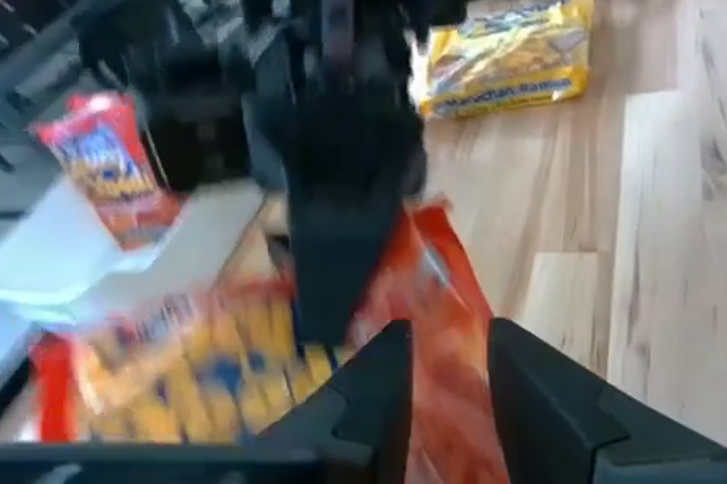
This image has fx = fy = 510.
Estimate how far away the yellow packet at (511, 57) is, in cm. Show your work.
True size ≈ 12.6 cm
Endpoints: (428, 71), (588, 46)
Size in pixels = √((588 − 428)² + (71 − 46)²) = 162 px
Depth = focal length × true size / size in pixels = 510 × 12.6 / 162 = 39.7 cm
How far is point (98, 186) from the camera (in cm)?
39.8
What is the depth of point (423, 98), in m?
0.454
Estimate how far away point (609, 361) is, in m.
0.242
